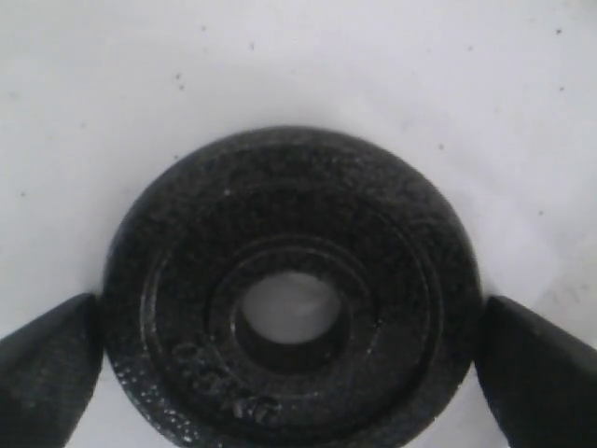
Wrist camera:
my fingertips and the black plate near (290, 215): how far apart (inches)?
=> 1.4 in
